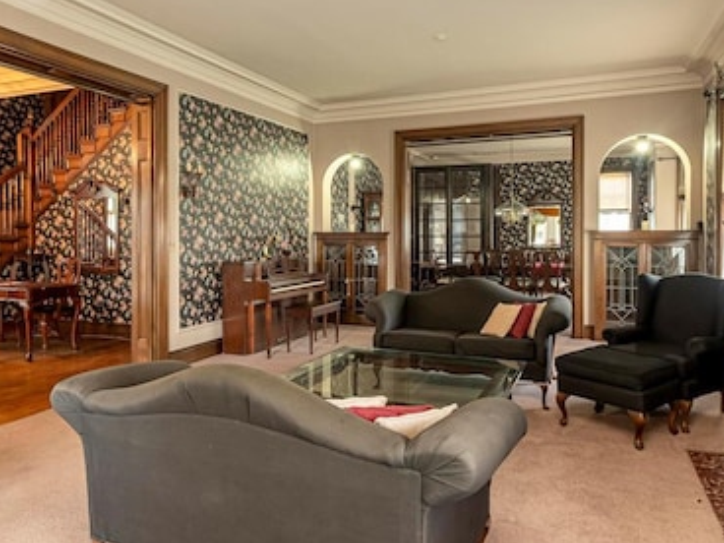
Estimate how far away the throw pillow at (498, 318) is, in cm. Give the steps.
Endpoints: (480, 334), (522, 305)
Real size ≈ 39.2 cm
Size in pixels = √((522 - 480)² + (334 - 305)²) = 51 px
Focal length ≈ 580 px
Depth = focal length · real size / size in pixels = 580 · 39.2 / 51 = 445.8 cm
